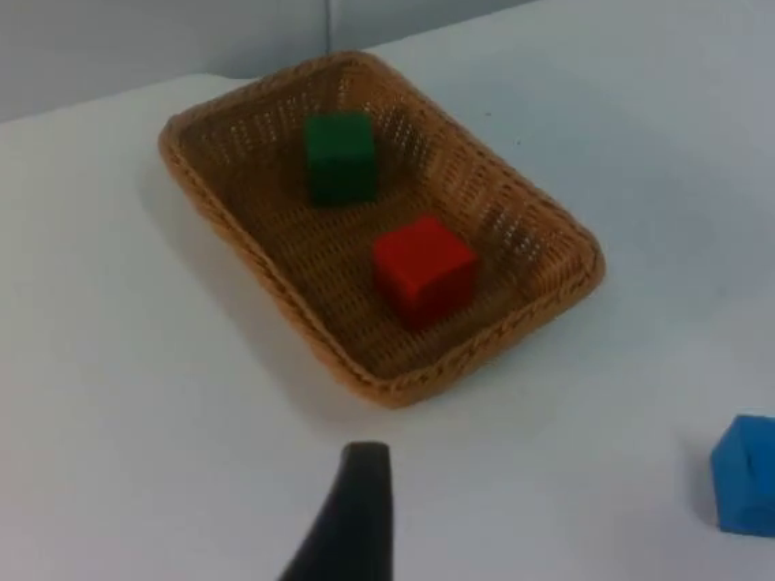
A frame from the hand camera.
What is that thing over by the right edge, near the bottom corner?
It's a blue cube, partly cut off by the edge of the picture.

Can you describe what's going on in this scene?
A brown wicker basket sits on a white surface with a green cube and a red cube inside it. A blue cube lies outside the basket at the right, and a dark, blurry shape, probably part of the gripper, pokes in from the bottom.

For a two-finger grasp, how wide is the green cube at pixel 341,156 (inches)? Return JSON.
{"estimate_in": 2.0}

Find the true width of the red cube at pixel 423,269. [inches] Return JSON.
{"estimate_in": 2.4}

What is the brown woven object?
A rectangular wicker basket.

